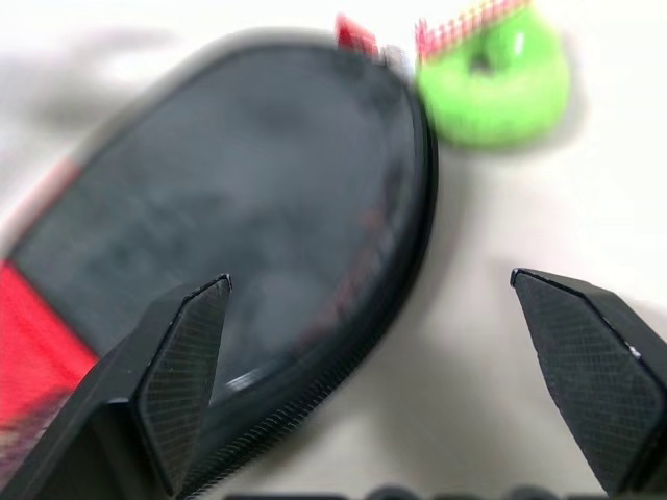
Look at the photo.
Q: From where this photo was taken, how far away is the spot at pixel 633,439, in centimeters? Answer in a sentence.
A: From where the picture was taken, the spot at pixel 633,439 is about 6.3 centimeters away.
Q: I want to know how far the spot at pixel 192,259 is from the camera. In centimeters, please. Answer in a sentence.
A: The distance from the camera to the spot at pixel 192,259 is 15.4 centimeters.
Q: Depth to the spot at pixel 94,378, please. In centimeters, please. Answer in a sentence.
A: The camera is separated from the spot at pixel 94,378 by 6.2 centimeters.
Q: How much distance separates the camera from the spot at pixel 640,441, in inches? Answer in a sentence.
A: The spot at pixel 640,441 is at a depth of 2.4 inches.
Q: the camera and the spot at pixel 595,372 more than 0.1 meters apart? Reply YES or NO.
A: NO
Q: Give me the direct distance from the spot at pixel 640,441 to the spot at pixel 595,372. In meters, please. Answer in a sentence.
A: The distance separating the spot at pixel 640,441 and the spot at pixel 595,372 is roughly 0.013 meters.
